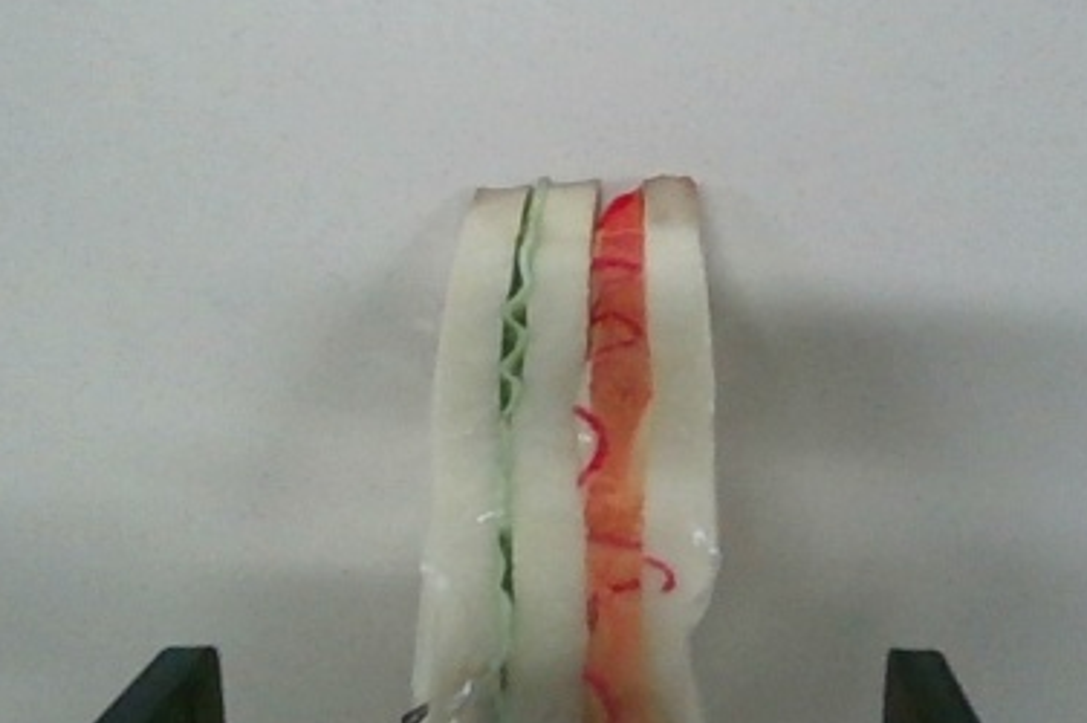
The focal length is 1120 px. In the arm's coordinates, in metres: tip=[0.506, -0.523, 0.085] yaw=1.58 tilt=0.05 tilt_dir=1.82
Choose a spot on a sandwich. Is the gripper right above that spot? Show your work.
Sandwich: at (582, 556)
Going straight down, the gripper lands at: (565, 637)
Error right in the picture ≈ 0.003 m
Error up in the picture ≈ 0.009 m
Picture right, in the arm's axes = (cos(yaw), sin(yaw)) = (cos(1.58), sin(1.58)) = (-0.009, 1.000)
Picture up, in the arm's axes = (-sin(yaw), cos(yaw)) = (-1.000, -0.009)
Move = error right · picture right + error up · picture up = 0.003 · (-0.009, 1.000) + 0.009 · (-1.000, -0.009) = (-0.009, 0.003) m
New position = tip + move = (0.506, -0.523) + (-0.009, 0.003) = (0.497, -0.520) m
Distance to move = √((-0.009)² + 0.003²) = 0.009 m
Lined up (within 0.02 m)? 0.009 < 0.02, so yes
